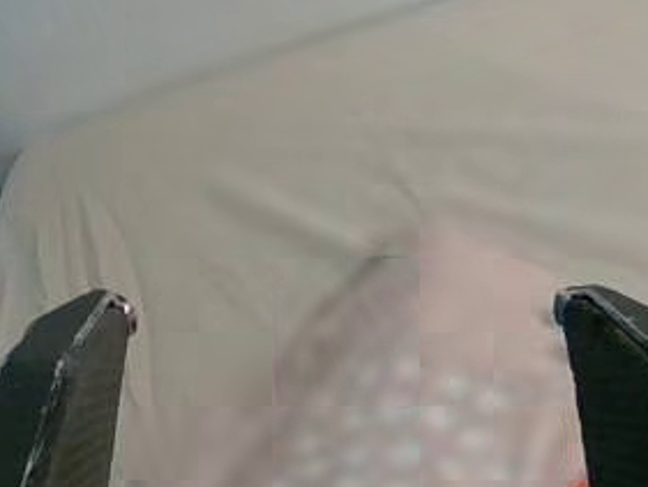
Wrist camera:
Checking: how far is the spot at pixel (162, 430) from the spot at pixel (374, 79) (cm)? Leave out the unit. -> 41.6
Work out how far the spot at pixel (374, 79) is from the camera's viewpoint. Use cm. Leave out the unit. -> 92.7
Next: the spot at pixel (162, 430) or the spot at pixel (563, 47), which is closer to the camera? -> spot at pixel (162, 430)
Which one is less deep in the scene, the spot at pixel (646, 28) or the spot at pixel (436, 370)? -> spot at pixel (436, 370)
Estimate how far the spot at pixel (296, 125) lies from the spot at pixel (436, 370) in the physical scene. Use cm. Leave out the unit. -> 43.1
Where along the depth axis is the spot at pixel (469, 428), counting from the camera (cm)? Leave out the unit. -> 48.2
